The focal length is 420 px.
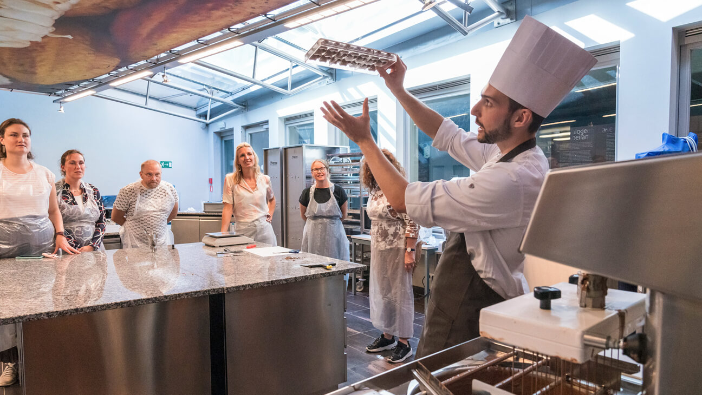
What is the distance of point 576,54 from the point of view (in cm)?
119

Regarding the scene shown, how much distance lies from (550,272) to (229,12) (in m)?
2.80

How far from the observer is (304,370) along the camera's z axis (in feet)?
7.42

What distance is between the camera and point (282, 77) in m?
7.36

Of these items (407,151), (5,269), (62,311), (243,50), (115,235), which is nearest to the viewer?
(62,311)

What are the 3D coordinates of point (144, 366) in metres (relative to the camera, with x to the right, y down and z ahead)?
(-0.91, 0.74, 1.84)

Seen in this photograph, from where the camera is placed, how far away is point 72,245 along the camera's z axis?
339cm

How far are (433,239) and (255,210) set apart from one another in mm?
2006

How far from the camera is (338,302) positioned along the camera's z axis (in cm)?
238

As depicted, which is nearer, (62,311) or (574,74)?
(574,74)

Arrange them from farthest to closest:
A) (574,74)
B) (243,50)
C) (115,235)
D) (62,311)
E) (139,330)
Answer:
(243,50) > (115,235) > (139,330) > (62,311) > (574,74)

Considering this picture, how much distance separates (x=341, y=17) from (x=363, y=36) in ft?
1.33

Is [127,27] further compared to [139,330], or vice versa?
[127,27]

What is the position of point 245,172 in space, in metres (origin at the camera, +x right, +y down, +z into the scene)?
(-1.02, -0.24, 4.04)

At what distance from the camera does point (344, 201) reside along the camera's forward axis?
463 centimetres

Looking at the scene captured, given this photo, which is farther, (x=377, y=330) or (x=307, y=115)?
(x=307, y=115)

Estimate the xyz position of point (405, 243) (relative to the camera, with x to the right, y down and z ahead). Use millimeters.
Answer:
(445, 375, 3375)

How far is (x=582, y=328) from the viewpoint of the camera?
0.54 meters

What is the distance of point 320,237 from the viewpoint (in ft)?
14.9

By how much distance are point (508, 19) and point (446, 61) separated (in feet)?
2.95

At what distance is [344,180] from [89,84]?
3.50 meters

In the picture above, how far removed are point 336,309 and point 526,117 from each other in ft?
5.24

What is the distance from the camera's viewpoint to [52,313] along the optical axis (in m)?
1.51
